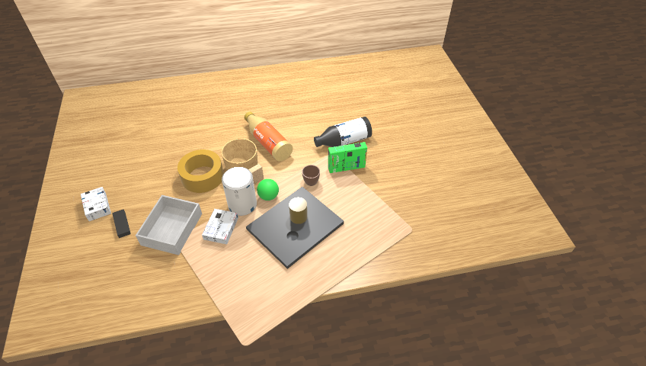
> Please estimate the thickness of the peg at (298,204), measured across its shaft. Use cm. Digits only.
4.4
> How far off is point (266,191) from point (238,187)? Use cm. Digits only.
9.3
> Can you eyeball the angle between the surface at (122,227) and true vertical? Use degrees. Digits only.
90
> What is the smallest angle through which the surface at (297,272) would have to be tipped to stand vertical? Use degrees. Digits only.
90
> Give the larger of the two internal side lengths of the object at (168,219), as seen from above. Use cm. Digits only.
12.0
